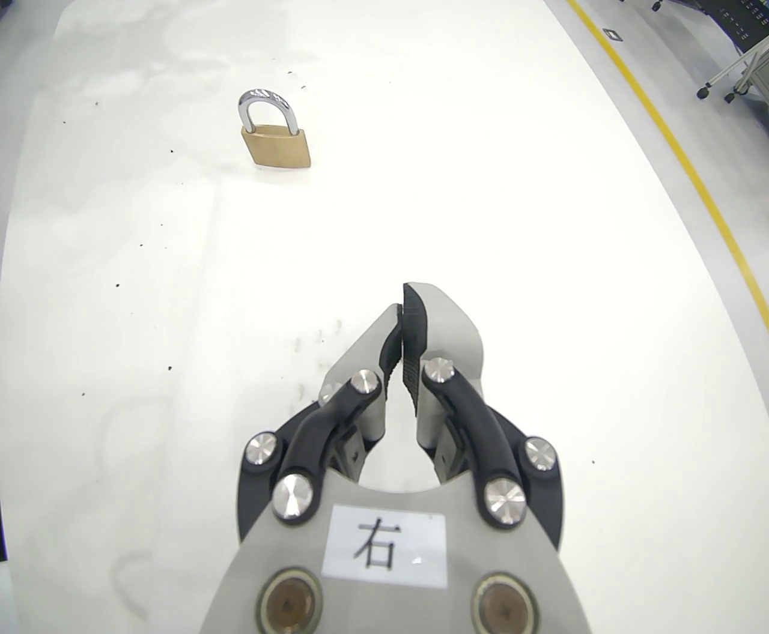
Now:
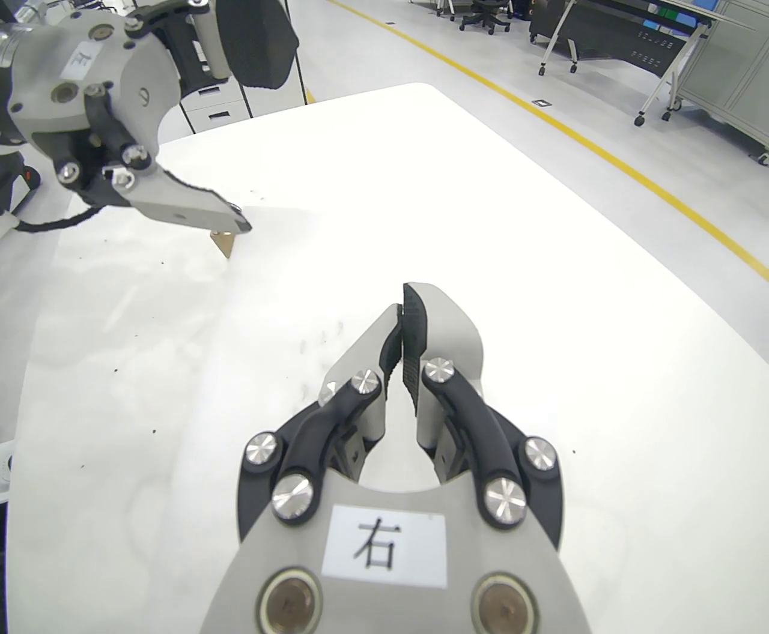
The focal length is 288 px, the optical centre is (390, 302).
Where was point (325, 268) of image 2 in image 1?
[376, 209]
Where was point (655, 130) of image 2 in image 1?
[714, 109]
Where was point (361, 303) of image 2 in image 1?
[415, 266]
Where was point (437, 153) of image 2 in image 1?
[526, 82]
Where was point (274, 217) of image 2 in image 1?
[315, 119]
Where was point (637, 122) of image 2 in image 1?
[700, 94]
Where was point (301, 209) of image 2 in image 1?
[352, 118]
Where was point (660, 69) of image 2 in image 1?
[745, 45]
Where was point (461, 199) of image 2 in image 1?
[545, 155]
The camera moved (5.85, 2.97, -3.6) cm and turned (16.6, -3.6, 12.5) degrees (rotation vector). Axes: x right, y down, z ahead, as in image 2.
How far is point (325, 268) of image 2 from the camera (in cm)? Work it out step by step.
Match in image 1: (376, 209)
Lens distortion: small
Without the rotation = (376, 209) rotated by (-16.6, 3.6, -12.5) degrees = (384, 298)
Parallax in x = 384 − 325 = 59 px
Pixels from centre = 384 − 390 = -6 px
Depth = (focal length × move right − pixels from centre × move ahead) / parallax = (288 × 5.85 − (-6) × (-3.6)) / 59 = (1684.8 − 21.6) / 59 = 1663.2 / 59 = 28.2 cm
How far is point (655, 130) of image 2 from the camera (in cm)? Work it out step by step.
Match in image 1: (714, 109)
Lens distortion: too large to triangulate
Depth ≈ 189.1 cm
